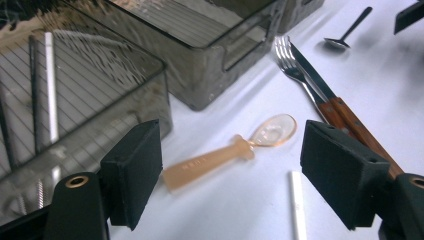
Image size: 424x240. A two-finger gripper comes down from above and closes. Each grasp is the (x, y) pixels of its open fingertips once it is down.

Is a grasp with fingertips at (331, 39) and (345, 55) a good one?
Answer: Yes

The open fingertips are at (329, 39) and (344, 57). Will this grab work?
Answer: Yes

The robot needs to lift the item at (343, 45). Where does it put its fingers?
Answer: [[324, 34], [351, 62]]

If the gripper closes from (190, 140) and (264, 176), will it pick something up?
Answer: No

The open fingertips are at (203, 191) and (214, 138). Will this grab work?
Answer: Yes

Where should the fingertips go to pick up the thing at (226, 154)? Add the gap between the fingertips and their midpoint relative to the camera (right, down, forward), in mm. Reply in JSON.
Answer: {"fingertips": [[202, 193], [209, 138]], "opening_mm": 51, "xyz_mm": [-5, 38, 189]}

